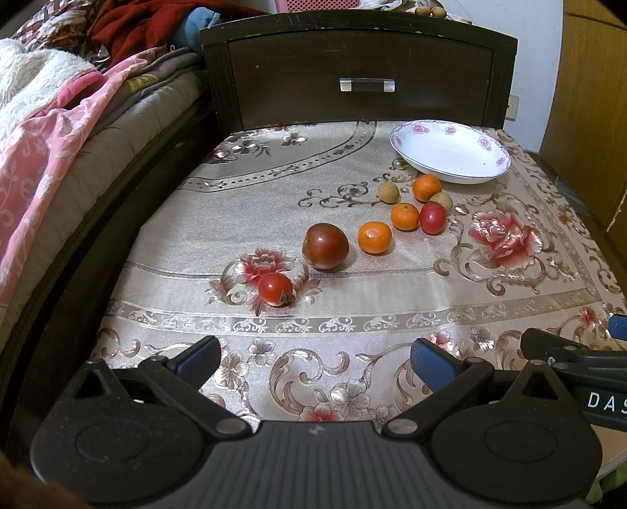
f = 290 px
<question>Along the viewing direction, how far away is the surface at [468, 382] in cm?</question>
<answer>7.5cm</answer>
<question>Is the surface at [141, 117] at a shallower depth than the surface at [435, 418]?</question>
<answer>No</answer>
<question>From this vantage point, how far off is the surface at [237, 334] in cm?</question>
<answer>22.6cm</answer>
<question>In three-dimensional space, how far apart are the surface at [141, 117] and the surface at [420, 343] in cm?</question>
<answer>37.3cm</answer>
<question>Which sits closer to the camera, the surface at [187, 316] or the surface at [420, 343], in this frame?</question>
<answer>The surface at [420, 343]</answer>
